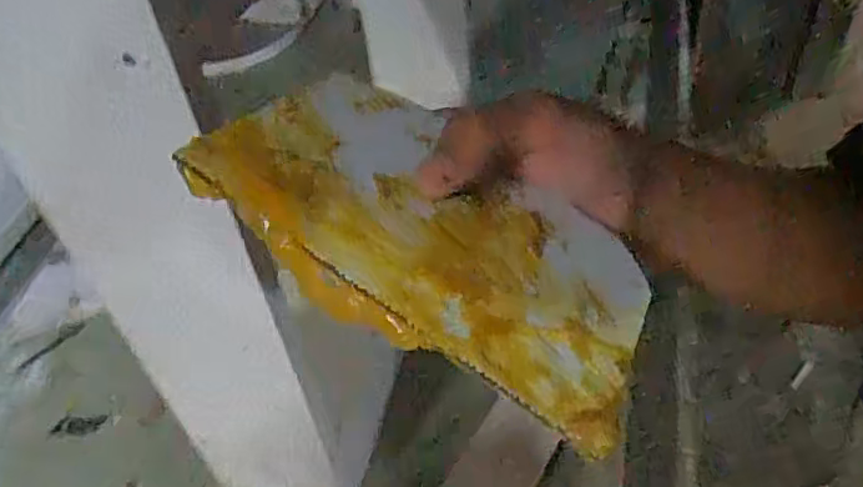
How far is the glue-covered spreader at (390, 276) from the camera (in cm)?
25.0
